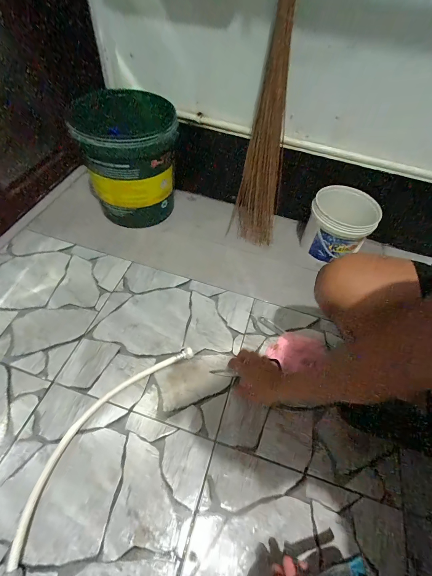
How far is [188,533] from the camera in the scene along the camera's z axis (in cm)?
51.9

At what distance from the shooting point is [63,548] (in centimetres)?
49.3

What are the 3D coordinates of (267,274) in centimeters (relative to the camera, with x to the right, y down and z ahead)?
(18.5, -4.9, 100.3)

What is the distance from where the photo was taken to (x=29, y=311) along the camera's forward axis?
2.472 ft

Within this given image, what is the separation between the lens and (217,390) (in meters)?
0.673

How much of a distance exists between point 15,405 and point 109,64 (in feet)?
3.176

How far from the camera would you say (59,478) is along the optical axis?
54.8cm

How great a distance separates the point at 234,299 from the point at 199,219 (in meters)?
0.366

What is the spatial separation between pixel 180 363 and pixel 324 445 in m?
0.375

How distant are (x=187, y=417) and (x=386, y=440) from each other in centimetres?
44.9

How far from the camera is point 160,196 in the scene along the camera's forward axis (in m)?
0.892

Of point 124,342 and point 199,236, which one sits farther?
point 199,236

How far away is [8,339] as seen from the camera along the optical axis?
0.696 meters

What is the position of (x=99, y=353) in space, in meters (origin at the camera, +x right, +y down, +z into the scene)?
(-0.295, 0.165, 0.702)

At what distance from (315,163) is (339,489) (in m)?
0.881

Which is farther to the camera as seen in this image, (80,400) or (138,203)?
(138,203)

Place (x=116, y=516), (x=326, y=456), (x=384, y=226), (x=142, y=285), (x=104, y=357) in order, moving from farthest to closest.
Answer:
(x=384, y=226) → (x=142, y=285) → (x=104, y=357) → (x=326, y=456) → (x=116, y=516)

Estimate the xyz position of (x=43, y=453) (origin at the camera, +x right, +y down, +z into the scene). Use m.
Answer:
(-0.354, 0.340, 0.571)

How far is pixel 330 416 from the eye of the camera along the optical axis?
2.098 feet

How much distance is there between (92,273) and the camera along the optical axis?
845 mm

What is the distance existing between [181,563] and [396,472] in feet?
1.543

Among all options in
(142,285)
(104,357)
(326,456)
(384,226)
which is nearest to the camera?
(326,456)
